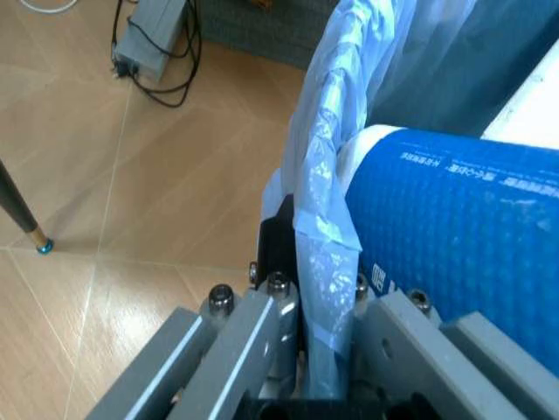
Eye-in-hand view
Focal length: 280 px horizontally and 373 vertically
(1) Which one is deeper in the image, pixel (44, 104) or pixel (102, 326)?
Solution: pixel (44, 104)
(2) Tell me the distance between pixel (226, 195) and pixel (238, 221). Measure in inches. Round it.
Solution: 3
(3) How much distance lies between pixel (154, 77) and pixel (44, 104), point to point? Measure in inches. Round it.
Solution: 12
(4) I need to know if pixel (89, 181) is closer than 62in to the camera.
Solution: Yes.
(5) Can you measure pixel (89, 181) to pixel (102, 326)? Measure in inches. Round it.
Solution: 12
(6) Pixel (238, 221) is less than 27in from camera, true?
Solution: No.
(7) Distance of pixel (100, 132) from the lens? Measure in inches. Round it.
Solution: 34
